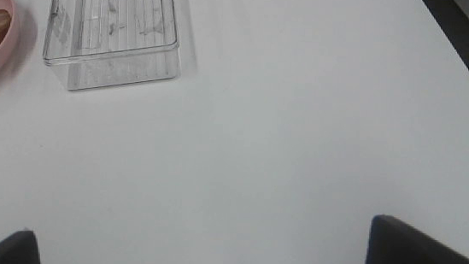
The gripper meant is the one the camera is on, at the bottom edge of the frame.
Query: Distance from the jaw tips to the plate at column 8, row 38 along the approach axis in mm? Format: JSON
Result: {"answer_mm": 369}
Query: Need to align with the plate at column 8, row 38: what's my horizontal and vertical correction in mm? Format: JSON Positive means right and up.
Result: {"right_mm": -192, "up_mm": 12}
